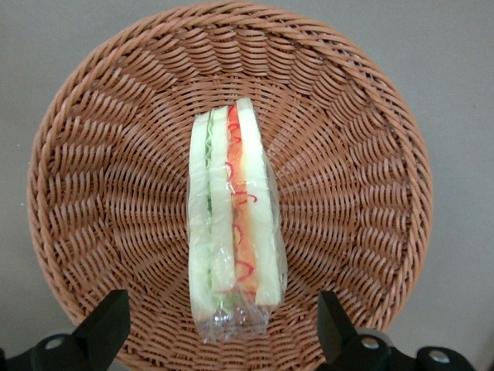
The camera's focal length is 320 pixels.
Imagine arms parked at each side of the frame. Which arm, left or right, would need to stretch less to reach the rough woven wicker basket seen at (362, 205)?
Right

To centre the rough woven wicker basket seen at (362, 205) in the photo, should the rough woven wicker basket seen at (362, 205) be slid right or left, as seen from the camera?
Left

